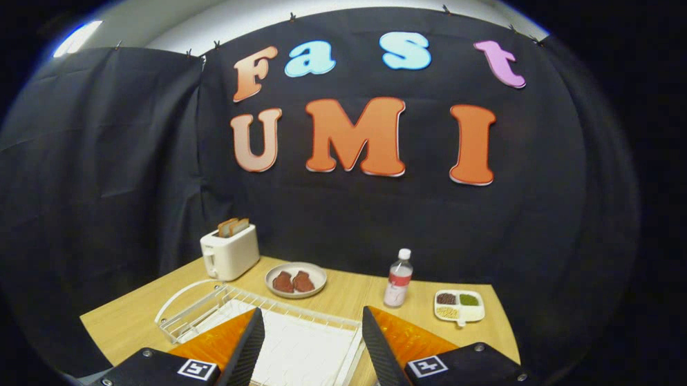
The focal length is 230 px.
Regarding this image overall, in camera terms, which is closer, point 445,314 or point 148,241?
point 445,314

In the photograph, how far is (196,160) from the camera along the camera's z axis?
3.038 ft

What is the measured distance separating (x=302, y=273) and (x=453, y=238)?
1.630ft

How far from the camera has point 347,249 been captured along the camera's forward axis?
775mm

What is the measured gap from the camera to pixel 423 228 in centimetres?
68.1

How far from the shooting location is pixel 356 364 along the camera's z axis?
0.987 feet

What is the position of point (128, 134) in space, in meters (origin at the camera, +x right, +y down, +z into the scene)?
(-0.881, -0.334, 0.598)

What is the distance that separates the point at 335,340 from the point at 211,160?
3.251 feet

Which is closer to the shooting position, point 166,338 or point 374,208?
point 166,338

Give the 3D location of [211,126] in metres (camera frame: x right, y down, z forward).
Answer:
(-0.607, -0.387, 0.910)

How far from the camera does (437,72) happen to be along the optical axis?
583mm

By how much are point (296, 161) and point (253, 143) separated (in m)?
0.217

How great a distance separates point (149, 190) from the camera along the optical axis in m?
0.732

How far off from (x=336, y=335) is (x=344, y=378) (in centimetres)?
12.9

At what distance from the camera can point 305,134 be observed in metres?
0.760

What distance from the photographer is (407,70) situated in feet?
2.008

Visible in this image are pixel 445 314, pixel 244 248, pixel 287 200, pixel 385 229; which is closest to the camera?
pixel 445 314
